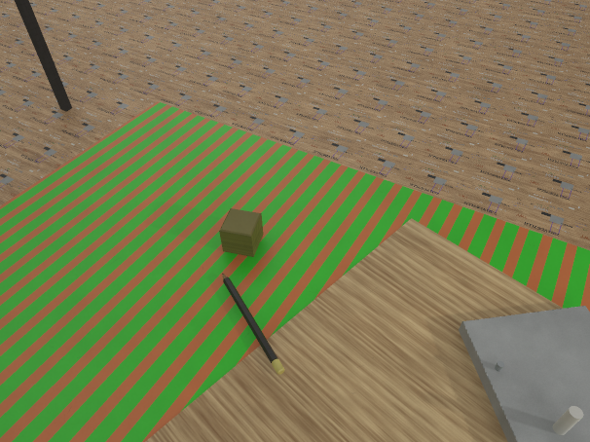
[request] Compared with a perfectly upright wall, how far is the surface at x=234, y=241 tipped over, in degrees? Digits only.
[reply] 0
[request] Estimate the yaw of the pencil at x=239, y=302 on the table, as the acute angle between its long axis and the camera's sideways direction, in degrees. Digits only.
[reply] 60
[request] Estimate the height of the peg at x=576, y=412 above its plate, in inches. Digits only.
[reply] 1.1
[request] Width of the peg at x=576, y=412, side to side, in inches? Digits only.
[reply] 0.4
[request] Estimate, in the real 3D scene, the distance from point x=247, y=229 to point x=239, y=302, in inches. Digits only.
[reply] 2.9
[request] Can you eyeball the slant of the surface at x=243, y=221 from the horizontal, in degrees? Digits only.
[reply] 0
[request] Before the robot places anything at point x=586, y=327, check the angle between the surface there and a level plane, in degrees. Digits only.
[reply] 0
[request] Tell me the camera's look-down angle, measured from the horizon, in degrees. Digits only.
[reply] 45
